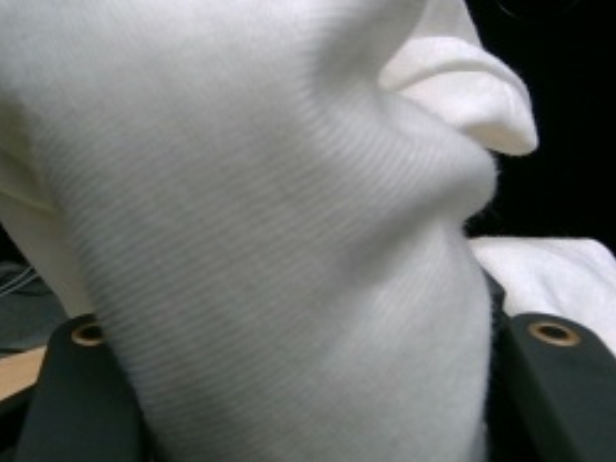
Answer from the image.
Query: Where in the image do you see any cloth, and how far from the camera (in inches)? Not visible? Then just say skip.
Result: [248, 228], 2in
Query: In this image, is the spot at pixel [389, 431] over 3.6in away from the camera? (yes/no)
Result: No.
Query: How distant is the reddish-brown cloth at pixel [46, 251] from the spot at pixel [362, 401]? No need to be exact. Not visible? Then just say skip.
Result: skip
